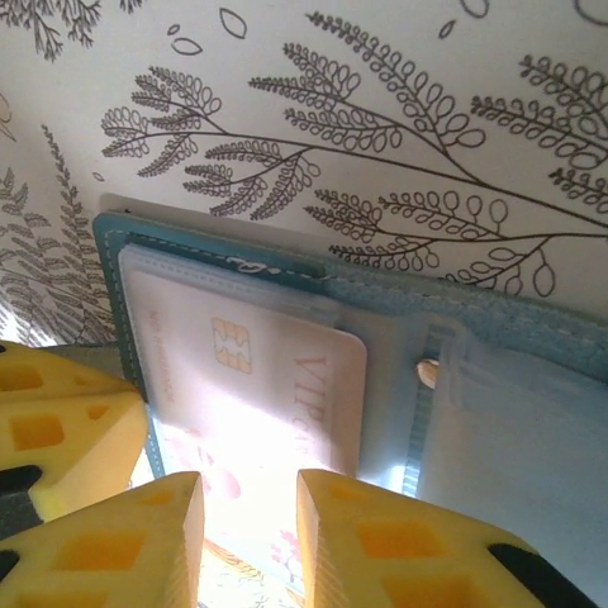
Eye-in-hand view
Next target the open card holder @ (108, 271): what gripper-frame move gets the fingertips there? A rough figure will do. Spell it out.
Three centimetres left, three centimetres up, four centimetres forward.
i need the depth for the pale card @ (260, 381)
A rough figure will do. Spell it out.
Ten centimetres.
